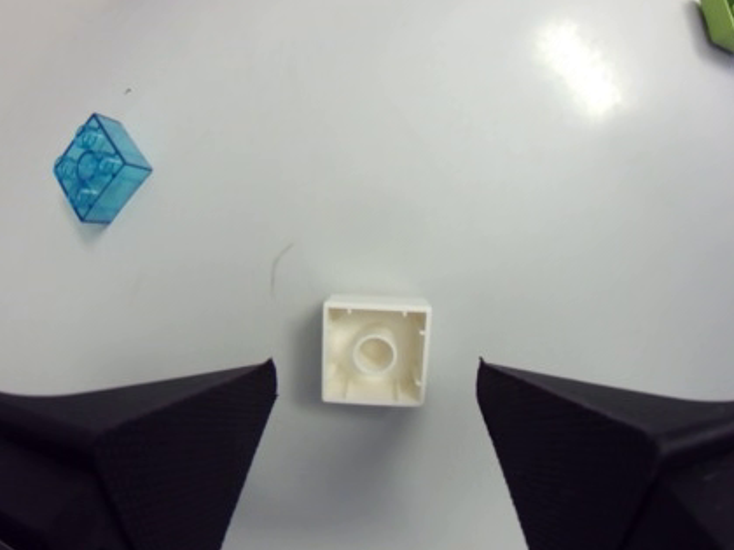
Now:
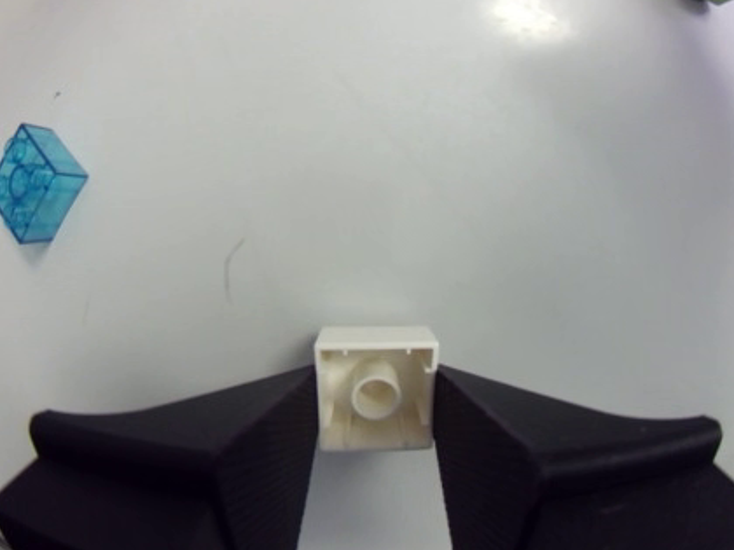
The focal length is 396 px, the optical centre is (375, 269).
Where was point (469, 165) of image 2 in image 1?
[501, 197]
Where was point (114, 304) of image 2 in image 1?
[163, 288]
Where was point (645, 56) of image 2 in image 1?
[674, 107]
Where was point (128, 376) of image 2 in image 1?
[167, 355]
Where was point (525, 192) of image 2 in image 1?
[549, 227]
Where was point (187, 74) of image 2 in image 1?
[254, 88]
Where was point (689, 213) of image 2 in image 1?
[703, 259]
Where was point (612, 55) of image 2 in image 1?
[642, 104]
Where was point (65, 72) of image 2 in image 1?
[136, 69]
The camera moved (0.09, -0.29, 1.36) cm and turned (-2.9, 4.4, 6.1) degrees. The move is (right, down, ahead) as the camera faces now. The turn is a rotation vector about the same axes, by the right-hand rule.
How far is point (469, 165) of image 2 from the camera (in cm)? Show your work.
In image 1: (501, 197)
Lens distortion: small
With the camera's turn undone = (501, 197) rotated by (2.9, -4.4, -6.1) degrees = (460, 166)
Shift in x = 460 - 469 = -9 px, too small to triangulate
Estimated depth ≈ 12.0 cm
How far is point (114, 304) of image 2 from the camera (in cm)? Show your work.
In image 1: (163, 288)
Lens distortion: too large to triangulate
Estimated depth ≈ 12.0 cm
